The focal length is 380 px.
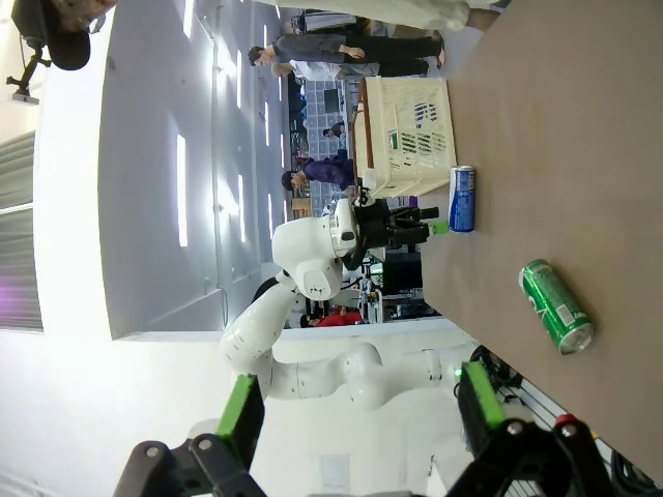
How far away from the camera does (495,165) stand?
0.619m

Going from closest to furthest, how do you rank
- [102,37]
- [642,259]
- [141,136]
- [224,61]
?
[642,259] < [102,37] < [141,136] < [224,61]

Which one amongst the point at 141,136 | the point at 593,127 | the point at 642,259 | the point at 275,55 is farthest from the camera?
the point at 275,55

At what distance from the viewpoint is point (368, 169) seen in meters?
1.078

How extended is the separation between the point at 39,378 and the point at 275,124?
557.5cm

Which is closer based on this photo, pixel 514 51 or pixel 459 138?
pixel 514 51

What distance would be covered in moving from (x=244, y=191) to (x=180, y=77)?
2371 mm

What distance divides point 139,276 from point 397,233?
2.216 meters

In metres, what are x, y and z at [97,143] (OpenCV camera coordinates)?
(-1.380, -0.658, 1.857)

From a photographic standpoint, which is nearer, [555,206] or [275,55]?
[555,206]

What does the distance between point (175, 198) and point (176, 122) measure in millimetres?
698

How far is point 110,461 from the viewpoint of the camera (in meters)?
1.951

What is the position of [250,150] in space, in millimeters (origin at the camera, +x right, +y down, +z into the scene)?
(-1233, -1586, 5490)

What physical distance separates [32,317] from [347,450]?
228.5 cm

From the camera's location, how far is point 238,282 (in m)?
4.887

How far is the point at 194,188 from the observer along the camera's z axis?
11.498 feet

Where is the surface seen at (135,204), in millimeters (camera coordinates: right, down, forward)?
(-1361, -348, 2351)

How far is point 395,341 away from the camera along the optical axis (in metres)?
2.012

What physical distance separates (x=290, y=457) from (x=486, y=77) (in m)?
2.113

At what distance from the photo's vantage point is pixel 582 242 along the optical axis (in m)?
0.388

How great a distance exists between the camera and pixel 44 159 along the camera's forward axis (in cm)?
183.2

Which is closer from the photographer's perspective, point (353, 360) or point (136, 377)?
point (353, 360)

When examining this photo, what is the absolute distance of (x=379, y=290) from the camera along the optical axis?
115.09 inches
